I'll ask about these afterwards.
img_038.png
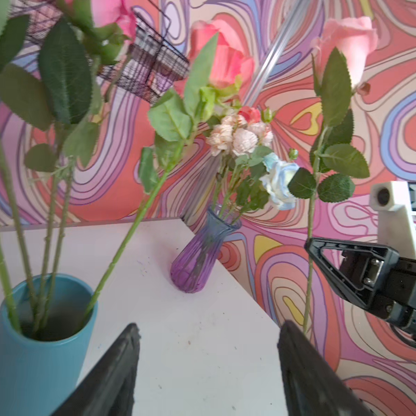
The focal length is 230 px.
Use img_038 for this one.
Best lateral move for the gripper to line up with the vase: left.
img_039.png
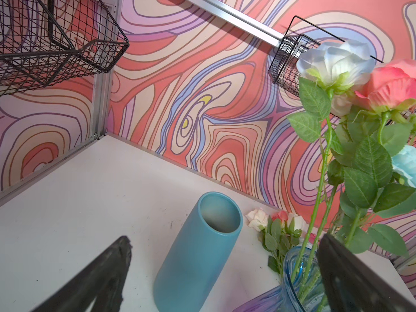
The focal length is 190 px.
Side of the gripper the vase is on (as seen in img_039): right
